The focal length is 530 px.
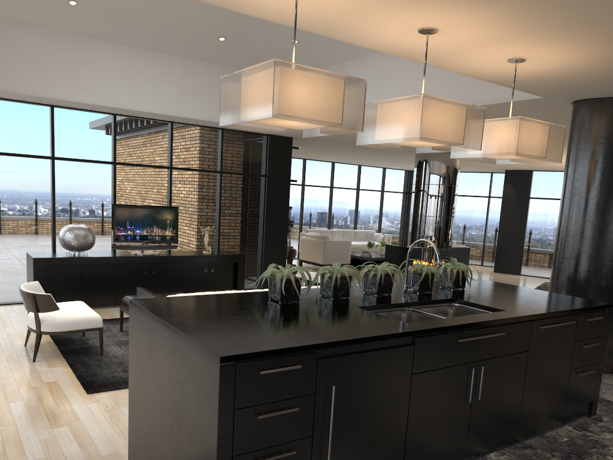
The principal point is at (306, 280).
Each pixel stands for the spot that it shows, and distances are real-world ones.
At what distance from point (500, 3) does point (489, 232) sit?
13560 millimetres

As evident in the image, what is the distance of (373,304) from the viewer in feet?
10.7

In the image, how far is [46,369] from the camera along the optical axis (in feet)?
15.9

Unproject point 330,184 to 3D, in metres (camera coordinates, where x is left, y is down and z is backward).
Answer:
(-0.69, -2.73, -15.04)

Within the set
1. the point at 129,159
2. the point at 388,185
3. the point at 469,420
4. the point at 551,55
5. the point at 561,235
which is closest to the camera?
the point at 469,420

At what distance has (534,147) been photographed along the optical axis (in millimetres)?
3544

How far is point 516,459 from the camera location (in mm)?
3175

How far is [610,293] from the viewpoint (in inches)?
193

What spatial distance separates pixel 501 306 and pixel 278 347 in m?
1.88

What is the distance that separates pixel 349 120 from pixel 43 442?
283cm

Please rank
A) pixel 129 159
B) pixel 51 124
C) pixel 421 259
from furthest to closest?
pixel 421 259
pixel 129 159
pixel 51 124

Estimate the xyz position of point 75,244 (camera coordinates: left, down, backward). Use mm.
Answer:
(3088, -488, -7053)

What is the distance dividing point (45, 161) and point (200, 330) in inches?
240

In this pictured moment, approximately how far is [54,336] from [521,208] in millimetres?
11826

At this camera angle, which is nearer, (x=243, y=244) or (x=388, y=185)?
(x=243, y=244)

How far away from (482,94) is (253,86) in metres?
3.70

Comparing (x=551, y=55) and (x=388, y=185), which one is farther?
(x=388, y=185)

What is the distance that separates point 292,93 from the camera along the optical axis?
2.42 metres

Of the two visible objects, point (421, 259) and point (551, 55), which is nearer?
point (551, 55)

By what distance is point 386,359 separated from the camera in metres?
2.57

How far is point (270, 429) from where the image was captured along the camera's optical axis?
2.24 metres

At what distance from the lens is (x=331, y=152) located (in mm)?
11907

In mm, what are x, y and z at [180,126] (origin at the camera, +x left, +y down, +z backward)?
(1976, -2423, -8289)
